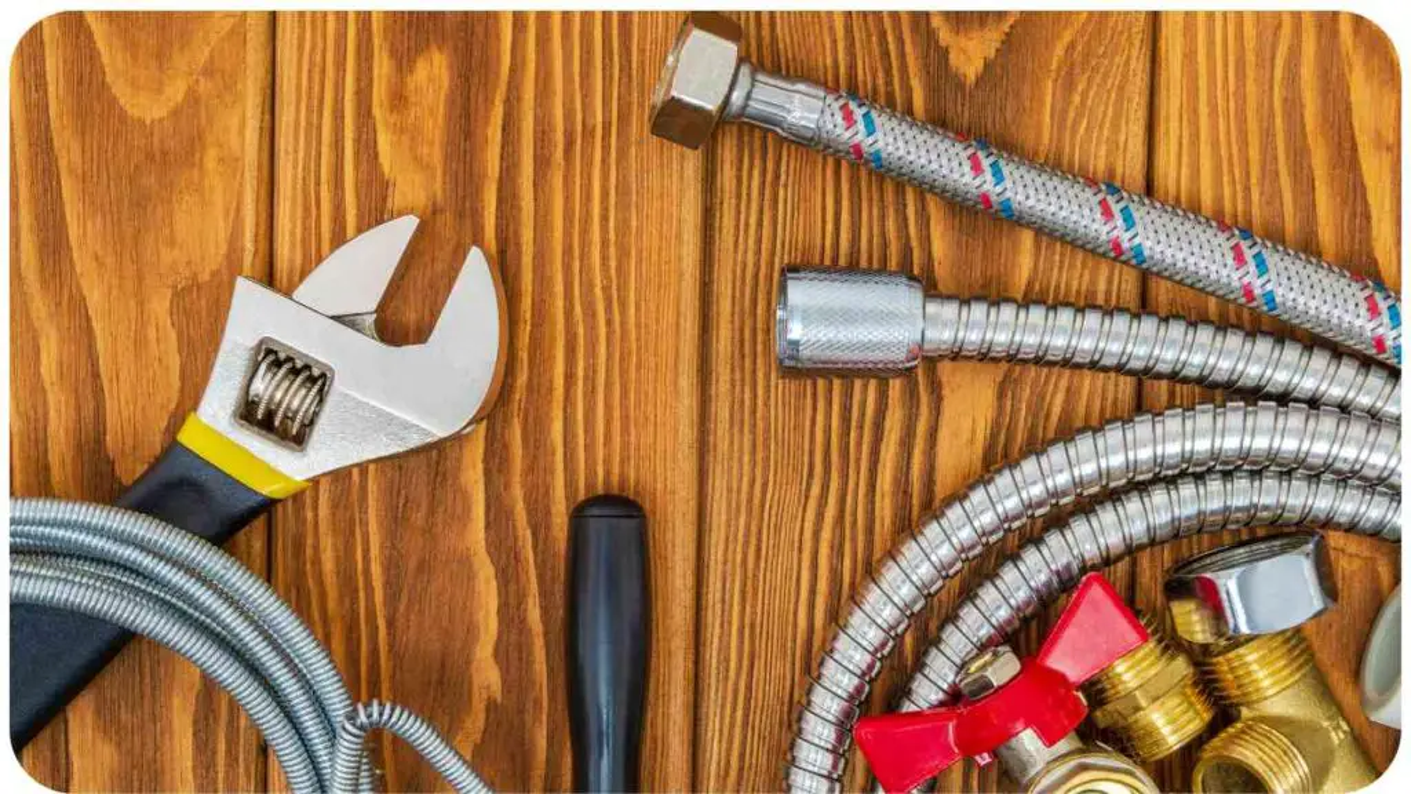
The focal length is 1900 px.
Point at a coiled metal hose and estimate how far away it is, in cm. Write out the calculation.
Position in the image: (1042, 496)
Edge pixels: (801, 713), (1393, 423)
Apparent size = √((1393 − 801)² + (713 − 423)²) = 659 px
Actual size ≈ 15.1 cm
Distance = focal length × actual size / apparent size = 1900 × 15.1 / 659 = 43.5 cm
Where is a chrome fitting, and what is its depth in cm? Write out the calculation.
Position in the image: (1250, 587)
Edge pixels: (1169, 608), (1331, 568)
Apparent size = √((1331 − 1169)² + (608 − 568)²) = 167 px
Actual size ≈ 3.7 cm
Distance = focal length × actual size / apparent size = 1900 × 3.7 / 167 = 42.1 cm
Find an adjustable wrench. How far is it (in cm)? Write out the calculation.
Position in the image: (285, 428)
Edge pixels: (10, 677), (480, 252)
Apparent size = √((480 − 10)² + (677 − 252)²) = 634 px
Actual size ≈ 14.5 cm
Distance = focal length × actual size / apparent size = 1900 × 14.5 / 634 = 43.5 cm
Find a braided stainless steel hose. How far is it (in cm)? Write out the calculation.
Position in the image: (1018, 193)
Edge pixels: (668, 64), (1397, 324)
Apparent size = √((1397 − 668)² + (324 − 64)²) = 774 px
Actual size ≈ 17.7 cm
Distance = focal length × actual size / apparent size = 1900 × 17.7 / 774 = 43.4 cm
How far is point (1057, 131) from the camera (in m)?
0.455
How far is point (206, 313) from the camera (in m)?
0.453
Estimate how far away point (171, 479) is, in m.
0.437
